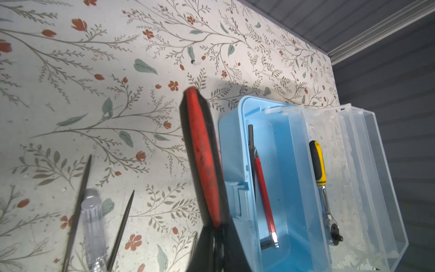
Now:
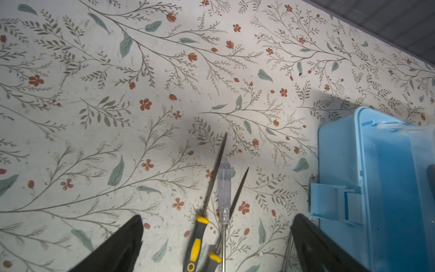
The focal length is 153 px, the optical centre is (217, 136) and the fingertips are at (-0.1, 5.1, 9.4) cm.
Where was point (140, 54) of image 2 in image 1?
out of view
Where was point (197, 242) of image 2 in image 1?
out of view
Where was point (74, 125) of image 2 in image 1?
out of view
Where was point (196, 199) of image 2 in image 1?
[48, 266]
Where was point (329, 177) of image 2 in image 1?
[229, 172]
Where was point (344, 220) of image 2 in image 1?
[239, 218]
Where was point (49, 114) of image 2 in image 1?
out of view
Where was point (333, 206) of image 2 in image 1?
[232, 203]
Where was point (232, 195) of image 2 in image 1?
[112, 235]
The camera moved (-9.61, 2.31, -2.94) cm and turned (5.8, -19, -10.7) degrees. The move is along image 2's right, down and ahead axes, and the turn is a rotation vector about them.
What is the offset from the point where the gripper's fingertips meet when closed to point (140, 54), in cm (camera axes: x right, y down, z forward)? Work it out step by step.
Same point in image 1: out of view, so can't triangulate
Depth ≈ 23.0 cm
Right of the camera ≈ -11.6 cm
Down from the camera ≈ -11.6 cm
From the fingertips = (right, down, depth) - fingertips = (-11.6, -11.6, 23.0) - (-0.1, 5.1, 9.4) = (-11.5, -16.7, 13.6) cm
Between the fingers? no
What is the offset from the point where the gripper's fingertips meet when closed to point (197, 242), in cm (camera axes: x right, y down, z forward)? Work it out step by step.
Same point in image 1: out of view, so can't triangulate
Depth ≈ 18.5 cm
Right of the camera ≈ -2.5 cm
Down from the camera ≈ 12.0 cm
From the fingertips = (right, down, depth) - fingertips = (-2.5, 12.0, 18.5) - (-0.1, 5.1, 9.4) = (-2.4, 6.9, 9.1) cm
Between the fingers? no
